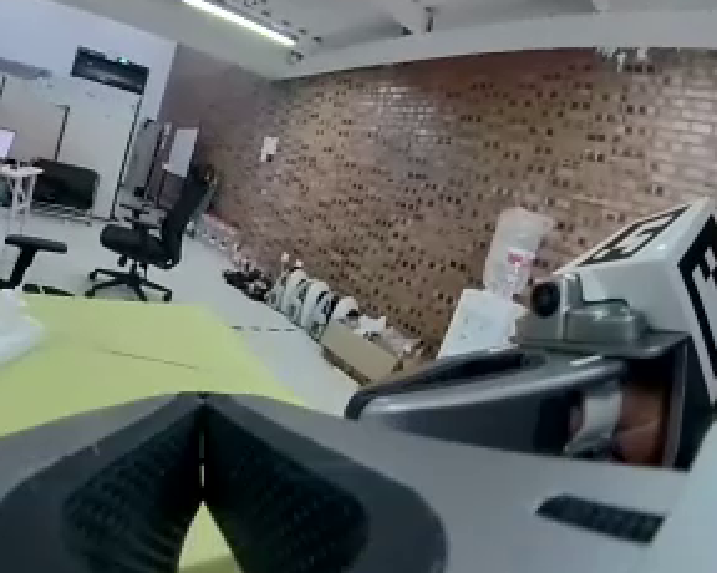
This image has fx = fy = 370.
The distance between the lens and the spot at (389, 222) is ten feet.
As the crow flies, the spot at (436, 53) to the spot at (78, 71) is twenty feet.
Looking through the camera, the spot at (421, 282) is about ten feet away.
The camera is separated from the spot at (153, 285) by eight feet.
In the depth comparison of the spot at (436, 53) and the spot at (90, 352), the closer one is the spot at (90, 352).
